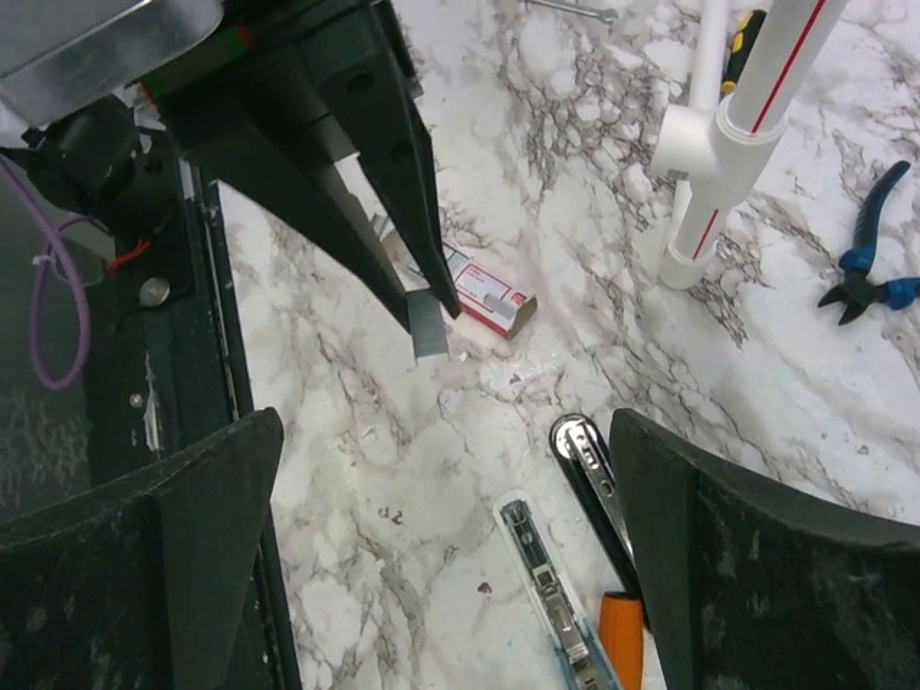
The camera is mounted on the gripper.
L/R of the stapler near <598, 480> w.r.t. gripper ... right
the stapler near <598, 480> ahead of fingertips along the tool axis (cm) ... 9
